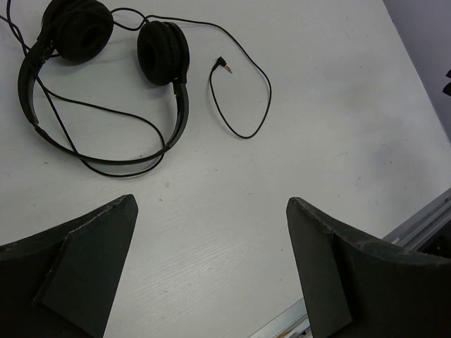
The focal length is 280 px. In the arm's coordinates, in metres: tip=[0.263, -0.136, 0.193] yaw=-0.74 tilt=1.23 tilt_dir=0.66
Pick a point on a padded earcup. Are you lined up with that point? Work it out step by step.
Padded earcup: at (158, 47)
Going straight down, the gripper lands at: (145, 231)
Offset right in the image ~ -0.015 m (as if seen from straight overhead; perspective puts the point's pixel right of the landing spot)
Offset up in the image ~ 0.185 m
Image right, in the arm's axes = (cos(yaw), sin(yaw)) = (cos(-0.74), sin(-0.74)) = (0.738, -0.674)
Image up, in the arm's axes = (-sin(yaw), cos(yaw)) = (0.674, 0.738)
Move = offset right * image right + offset up * image up = -0.015 * (0.738, -0.674) + 0.185 * (0.674, 0.738) = (0.114, 0.147) m
Goal = tip + move = (0.263, -0.136) + (0.114, 0.147) = (0.377, 0.011) m
Distance to move = sqrt(0.114**2 + 0.147**2) = 0.186 m
Lined up (within 0.02 m)? 0.186 >= 0.02, so no
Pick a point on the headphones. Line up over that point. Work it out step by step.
Headphones: at (77, 26)
Going straight down, the gripper lands at: (145, 231)
Offset right in the image ~ -0.094 m
Offset up in the image ~ 0.184 m
Image right, in the arm's axes = (cos(yaw), sin(yaw)) = (cos(-0.74), sin(-0.74)) = (0.738, -0.674)
Image up, in the arm's axes = (-sin(yaw), cos(yaw)) = (0.674, 0.738)
Move = offset right * image right + offset up * image up = -0.094 * (0.738, -0.674) + 0.184 * (0.674, 0.738) = (0.055, 0.199) m
Goal = tip + move = (0.263, -0.136) + (0.055, 0.199) = (0.318, 0.063) m
Distance to move = sqrt(0.055**2 + 0.199**2) = 0.206 m
Lined up before the move (within 0.02 m)? 0.206 >= 0.02, so no
